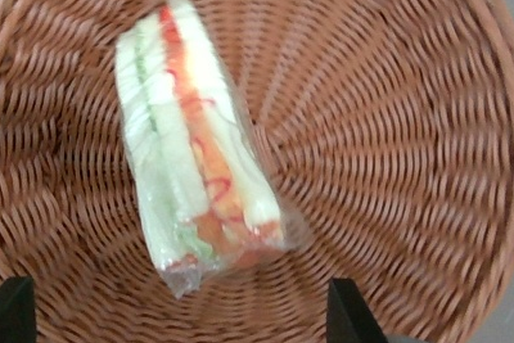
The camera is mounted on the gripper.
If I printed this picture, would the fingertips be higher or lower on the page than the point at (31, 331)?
higher
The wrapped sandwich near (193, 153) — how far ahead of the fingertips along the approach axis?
0.034 m
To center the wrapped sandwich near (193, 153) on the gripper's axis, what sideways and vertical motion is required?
0.001 m right and 0.037 m up
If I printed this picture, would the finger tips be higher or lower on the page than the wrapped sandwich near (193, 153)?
lower
